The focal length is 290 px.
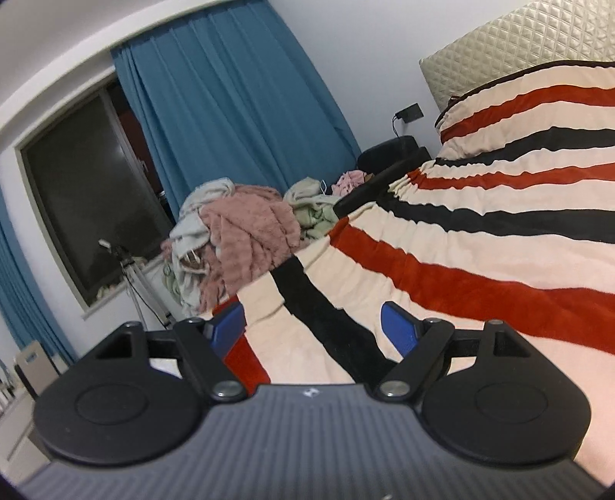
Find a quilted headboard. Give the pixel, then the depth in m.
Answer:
[518, 50], 0.660 m

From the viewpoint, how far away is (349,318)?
18.17 inches

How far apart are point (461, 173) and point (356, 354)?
0.71 meters

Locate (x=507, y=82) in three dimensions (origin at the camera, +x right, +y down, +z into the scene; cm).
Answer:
(71.5, -57.3, 74.9)

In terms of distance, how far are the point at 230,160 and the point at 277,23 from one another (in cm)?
125.0

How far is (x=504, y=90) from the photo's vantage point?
2.498ft

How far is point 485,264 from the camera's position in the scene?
0.39 meters

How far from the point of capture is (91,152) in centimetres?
156.9

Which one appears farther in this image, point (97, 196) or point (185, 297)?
point (97, 196)

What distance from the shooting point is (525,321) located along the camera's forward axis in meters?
0.26

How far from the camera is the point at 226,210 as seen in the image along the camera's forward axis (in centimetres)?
134.7

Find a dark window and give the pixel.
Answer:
(84,200)

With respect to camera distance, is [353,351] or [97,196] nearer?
[353,351]

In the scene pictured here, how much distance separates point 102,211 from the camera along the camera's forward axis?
1638mm

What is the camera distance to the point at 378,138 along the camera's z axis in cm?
189.9

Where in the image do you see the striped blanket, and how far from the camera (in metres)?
(480, 246), 0.434 metres

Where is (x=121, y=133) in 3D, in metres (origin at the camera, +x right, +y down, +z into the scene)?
(-1.402, -0.775, 1.652)

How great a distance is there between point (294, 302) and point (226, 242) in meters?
0.74

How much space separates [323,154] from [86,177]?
5.914 ft

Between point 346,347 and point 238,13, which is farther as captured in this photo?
point 238,13
